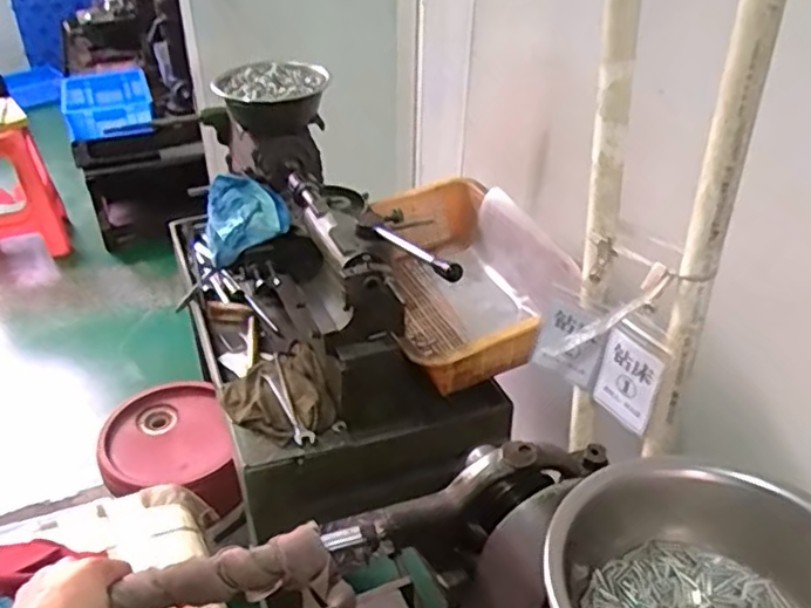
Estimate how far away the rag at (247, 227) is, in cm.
98.0
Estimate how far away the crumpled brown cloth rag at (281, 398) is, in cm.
94.7
